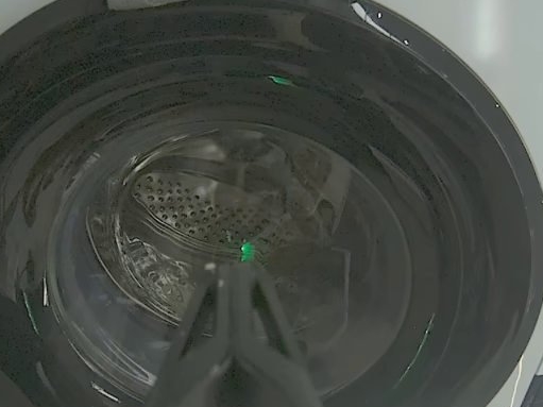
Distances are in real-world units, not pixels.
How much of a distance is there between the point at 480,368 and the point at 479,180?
17.2 centimetres

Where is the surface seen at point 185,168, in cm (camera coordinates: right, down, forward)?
(-7.3, -2.9, 43.7)

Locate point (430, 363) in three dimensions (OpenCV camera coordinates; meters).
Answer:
(0.137, 0.138, 0.446)

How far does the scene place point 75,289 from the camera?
0.459 meters

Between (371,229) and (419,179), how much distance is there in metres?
0.068

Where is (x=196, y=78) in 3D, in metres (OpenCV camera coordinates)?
(-0.050, -0.081, 0.344)

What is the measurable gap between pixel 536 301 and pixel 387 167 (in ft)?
0.526

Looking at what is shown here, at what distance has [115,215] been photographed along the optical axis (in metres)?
0.458

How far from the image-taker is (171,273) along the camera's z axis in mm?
497

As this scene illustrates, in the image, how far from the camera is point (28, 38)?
0.316 m

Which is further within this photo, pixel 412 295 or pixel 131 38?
pixel 412 295

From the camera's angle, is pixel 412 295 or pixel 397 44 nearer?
pixel 397 44

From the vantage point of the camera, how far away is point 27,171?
37.6cm

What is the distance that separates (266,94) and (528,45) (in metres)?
0.170

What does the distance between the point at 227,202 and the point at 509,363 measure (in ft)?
0.893

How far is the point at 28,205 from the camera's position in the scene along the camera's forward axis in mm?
394

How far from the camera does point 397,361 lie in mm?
457

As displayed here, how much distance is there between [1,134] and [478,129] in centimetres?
31.9

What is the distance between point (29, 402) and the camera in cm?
46.6

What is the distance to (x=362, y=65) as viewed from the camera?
0.329m
